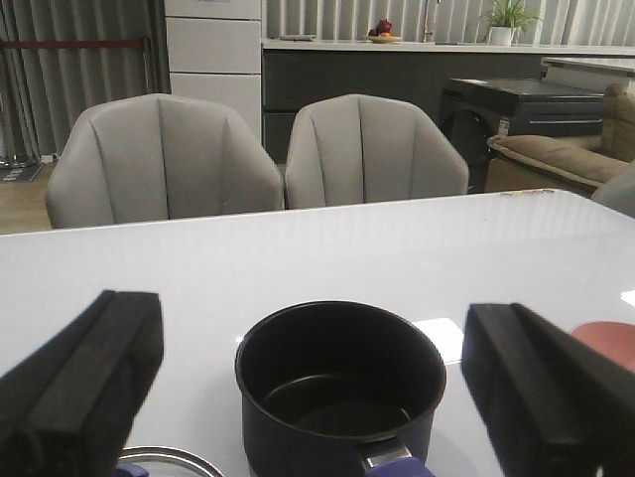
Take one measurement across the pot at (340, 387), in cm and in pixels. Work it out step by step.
True size ~ 15.2 cm
Edges: (239, 389), (444, 389)
Apparent size = 444 - 239 = 205 px
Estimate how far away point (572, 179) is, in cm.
161.9
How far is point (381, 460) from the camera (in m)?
0.320
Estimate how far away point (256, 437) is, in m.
0.364
